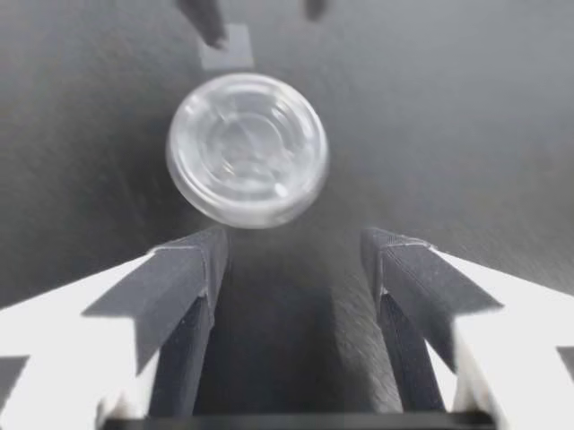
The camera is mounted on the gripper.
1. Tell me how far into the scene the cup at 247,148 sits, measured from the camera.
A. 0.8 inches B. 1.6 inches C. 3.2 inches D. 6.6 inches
D
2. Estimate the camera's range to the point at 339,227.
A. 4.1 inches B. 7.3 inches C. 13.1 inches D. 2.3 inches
B
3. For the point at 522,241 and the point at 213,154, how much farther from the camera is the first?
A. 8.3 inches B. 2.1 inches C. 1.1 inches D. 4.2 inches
C
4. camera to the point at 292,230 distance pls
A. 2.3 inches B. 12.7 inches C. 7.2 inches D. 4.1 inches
C
